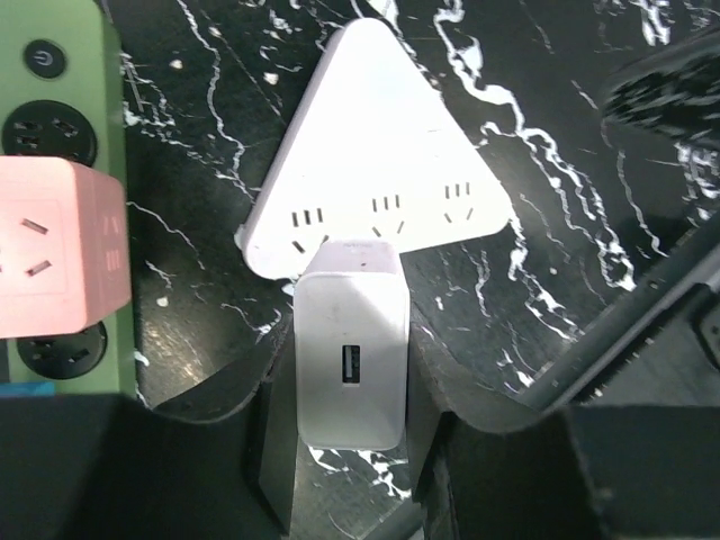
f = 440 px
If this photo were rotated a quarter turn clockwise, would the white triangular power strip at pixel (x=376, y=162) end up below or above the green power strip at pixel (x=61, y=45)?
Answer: below
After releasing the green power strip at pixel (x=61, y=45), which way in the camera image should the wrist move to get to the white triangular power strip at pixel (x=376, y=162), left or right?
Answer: right
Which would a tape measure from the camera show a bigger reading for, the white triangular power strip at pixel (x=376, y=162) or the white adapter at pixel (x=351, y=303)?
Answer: the white triangular power strip
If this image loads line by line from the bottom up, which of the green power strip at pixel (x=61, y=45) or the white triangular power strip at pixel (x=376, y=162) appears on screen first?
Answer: the white triangular power strip
